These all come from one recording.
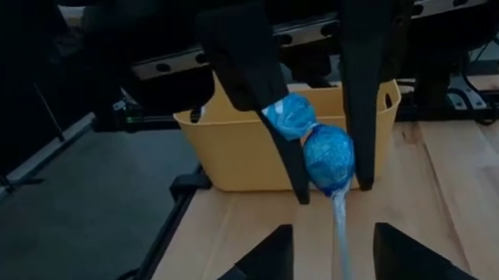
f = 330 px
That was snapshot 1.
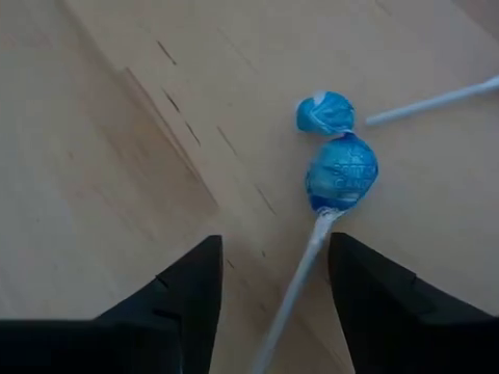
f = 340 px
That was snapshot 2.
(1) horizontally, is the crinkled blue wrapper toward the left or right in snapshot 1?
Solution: right
